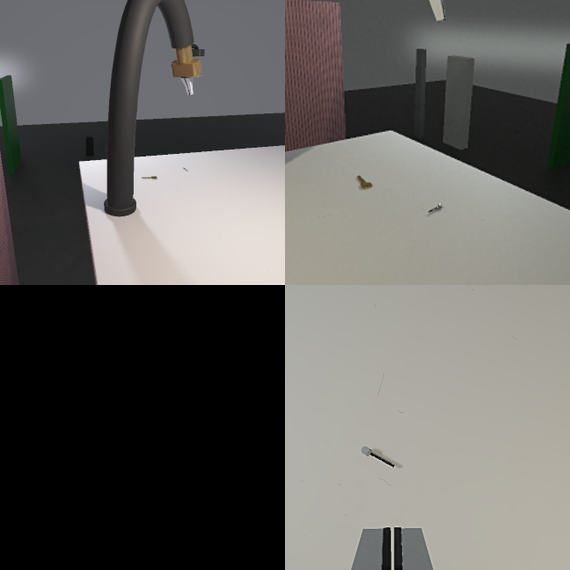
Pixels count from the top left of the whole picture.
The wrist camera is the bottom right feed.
Is the camera more than 20 cm away from the bolt at (379, 458)? yes
Estimate depth: the point at (543, 545). 41.7 cm
I need to know if the point at (375, 356) is closer than 70 cm to the camera. yes
In this image, is the point at (317, 567) over 20 cm away from the camera? yes
How far is the bolt at (379, 458) from the point at (543, 545)? 17.3 cm
I need to know: is the point at (532, 546) over 88 cm from the camera? no
Now find how far the point at (432, 307) is from the point at (464, 557). 23.2 cm
From the camera, how far is the point at (432, 307)? 40.5 cm
